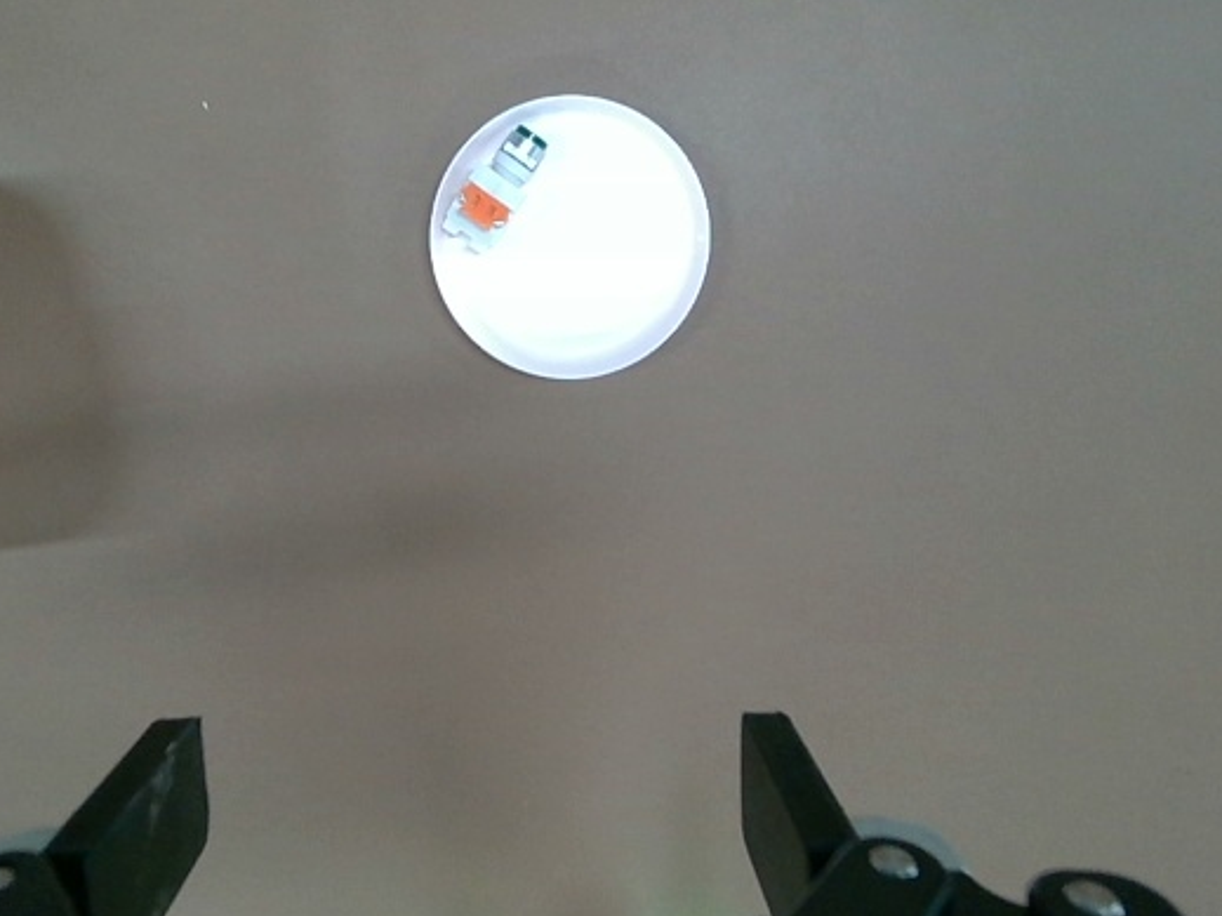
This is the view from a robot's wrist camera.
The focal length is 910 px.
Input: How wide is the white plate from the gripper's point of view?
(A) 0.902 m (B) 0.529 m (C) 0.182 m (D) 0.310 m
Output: C
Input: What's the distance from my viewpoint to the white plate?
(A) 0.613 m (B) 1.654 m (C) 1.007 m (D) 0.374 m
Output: A
